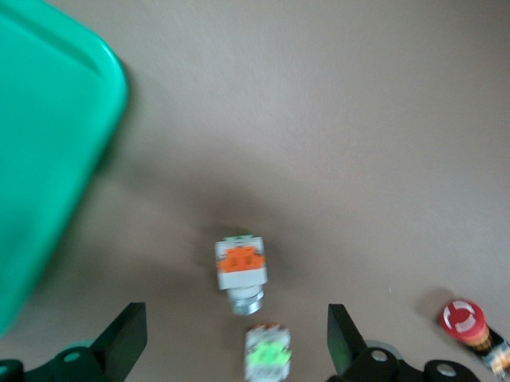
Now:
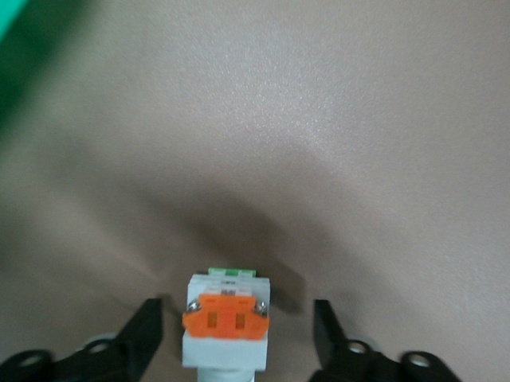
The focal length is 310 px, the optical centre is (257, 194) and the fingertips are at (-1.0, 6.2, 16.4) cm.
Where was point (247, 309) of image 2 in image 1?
[251, 253]
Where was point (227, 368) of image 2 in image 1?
[245, 286]
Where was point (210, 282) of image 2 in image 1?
[227, 243]
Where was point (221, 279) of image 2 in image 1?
[234, 241]
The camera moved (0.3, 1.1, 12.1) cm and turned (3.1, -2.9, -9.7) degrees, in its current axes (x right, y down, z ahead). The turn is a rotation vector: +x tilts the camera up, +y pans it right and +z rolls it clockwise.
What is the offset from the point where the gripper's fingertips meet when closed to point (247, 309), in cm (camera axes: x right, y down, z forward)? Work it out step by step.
Match in image 1: (251, 253)
Lens distortion: small
Without the rotation = (251, 253) rotated by (-3.1, 2.9, 9.7) degrees = (255, 270)
Disparity in y = 270 - 309 = -39 px
Pixels from centre = 270 - 194 = 76 px
Depth = (focal length · move down - pixels from centre · move ahead) / disparity = (310 · 1.1 - 76 · 12.1) / (-39) = (341 - 919.6) / (-39) = -578.6 / (-39) = 14.8 cm
Right of the camera = (x - centre x) · depth / focal length = (247 - 257) · 14.8 / 310 = -0.5 cm
Down from the camera = (y - centre y) · depth / focal length = (309 - 194) · 14.8 / 310 = 5.5 cm
Offset = (right, down, depth) - fingertips = (-0.5, 5.5, 14.8) - (-1.0, 6.2, 16.4) = (0.5, -0.7, -1.6) cm
Between the fingers? yes
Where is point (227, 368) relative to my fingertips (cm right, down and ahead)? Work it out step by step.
Match in image 1: (245, 286)
Lens distortion: small
Without the rotation = (245, 286) rotated by (-3.1, 2.9, 9.7) degrees = (244, 302)
Disparity in y = 302 - 368 = -66 px
Pixels from centre = 302 - 194 = 108 px
Depth = (focal length · move down - pixels from centre · move ahead) / disparity = (310 · 1.1 - 108 · 12.1) / (-66) = (341 - 1306.8) / (-66) = -965.8 / (-66) = 14.6 cm
Right of the camera = (x - centre x) · depth / focal length = (227 - 257) · 14.6 / 310 = -1.4 cm
Down from the camera = (y - centre y) · depth / focal length = (368 - 194) · 14.6 / 310 = 8.2 cm
Offset = (right, down, depth) - fingertips = (-1.4, 8.2, 14.6) - (-1.0, 6.2, 16.4) = (-0.4, 2.0, -1.8) cm
Between the fingers? no
